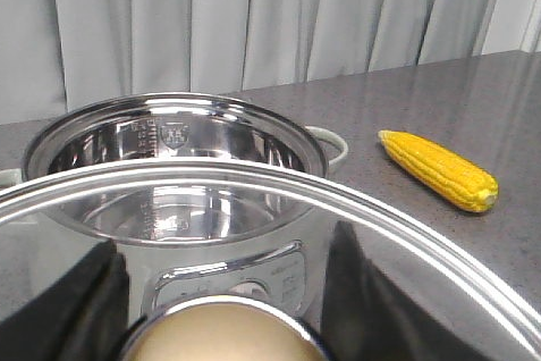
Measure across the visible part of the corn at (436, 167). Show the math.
Real size ≈ 4.9 cm
Edge pixels: (425, 185), (447, 150)
Size in pixels = √((447 − 425)² + (185 − 150)²) = 41 px
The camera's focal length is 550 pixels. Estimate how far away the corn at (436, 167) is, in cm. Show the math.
Depth = focal length × real size ÷ size in pixels = 550 × 4.9 ÷ 41 = 65.7 cm
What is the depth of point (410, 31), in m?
1.036
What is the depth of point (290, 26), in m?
0.910
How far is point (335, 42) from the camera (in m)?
0.963
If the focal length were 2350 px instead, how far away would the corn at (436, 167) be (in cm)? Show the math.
Depth = focal length × real size ÷ size in pixels = 2350 × 4.9 ÷ 41 = 280.9 cm
